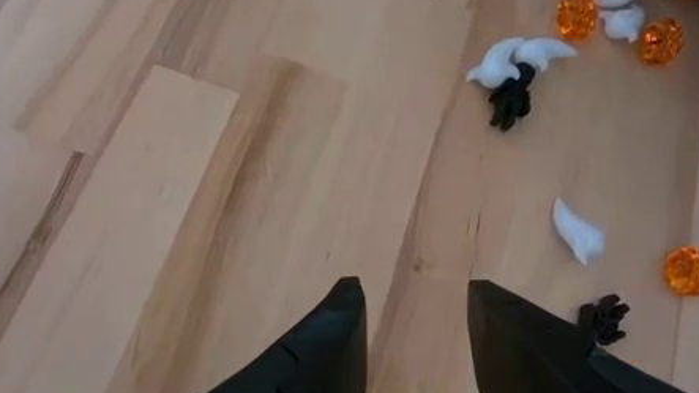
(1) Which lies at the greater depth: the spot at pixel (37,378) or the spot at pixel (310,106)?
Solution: the spot at pixel (310,106)
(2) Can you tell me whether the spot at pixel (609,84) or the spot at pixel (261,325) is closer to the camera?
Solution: the spot at pixel (261,325)
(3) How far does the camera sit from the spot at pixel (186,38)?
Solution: around 25 centimetres
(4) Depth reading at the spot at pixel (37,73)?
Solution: around 24 centimetres
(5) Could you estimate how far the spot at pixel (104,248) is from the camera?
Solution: around 22 centimetres
